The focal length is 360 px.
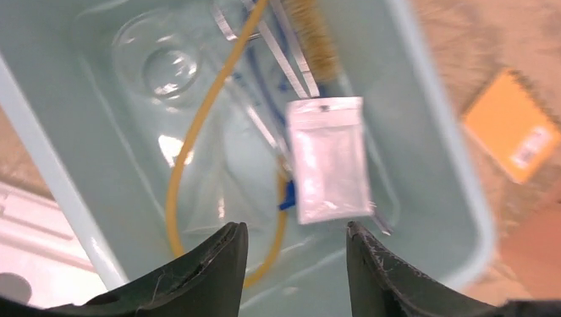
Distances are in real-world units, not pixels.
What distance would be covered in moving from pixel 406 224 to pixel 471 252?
0.077 metres

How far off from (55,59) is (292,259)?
23.4 centimetres

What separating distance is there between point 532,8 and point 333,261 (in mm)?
351

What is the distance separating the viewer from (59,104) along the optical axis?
0.212 metres

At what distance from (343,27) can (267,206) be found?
168mm

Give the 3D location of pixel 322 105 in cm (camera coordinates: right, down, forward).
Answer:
(3.4, -4.2, 28.6)

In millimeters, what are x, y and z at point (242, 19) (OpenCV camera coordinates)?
(-32, -119, 317)

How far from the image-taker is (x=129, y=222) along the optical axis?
22.9 cm

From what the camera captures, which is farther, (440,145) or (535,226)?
(535,226)

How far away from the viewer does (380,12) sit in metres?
0.223

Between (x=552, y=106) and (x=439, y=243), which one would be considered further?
(x=552, y=106)

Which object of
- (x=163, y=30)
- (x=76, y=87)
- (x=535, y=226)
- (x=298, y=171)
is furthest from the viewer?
(x=535, y=226)

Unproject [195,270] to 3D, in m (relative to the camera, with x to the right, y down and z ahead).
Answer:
(-0.021, 0.028, 0.093)

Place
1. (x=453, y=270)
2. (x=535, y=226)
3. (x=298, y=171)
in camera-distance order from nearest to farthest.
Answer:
1. (x=453, y=270)
2. (x=298, y=171)
3. (x=535, y=226)

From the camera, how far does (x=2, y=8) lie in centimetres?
20.0

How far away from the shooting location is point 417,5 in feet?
1.176

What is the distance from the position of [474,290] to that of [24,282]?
0.426 meters

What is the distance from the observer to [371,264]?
0.093 metres

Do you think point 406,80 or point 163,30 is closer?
point 406,80

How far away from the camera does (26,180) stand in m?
0.314

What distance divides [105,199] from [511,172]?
0.385 m

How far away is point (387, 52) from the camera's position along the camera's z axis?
23.2 centimetres

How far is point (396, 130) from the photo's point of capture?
269 mm
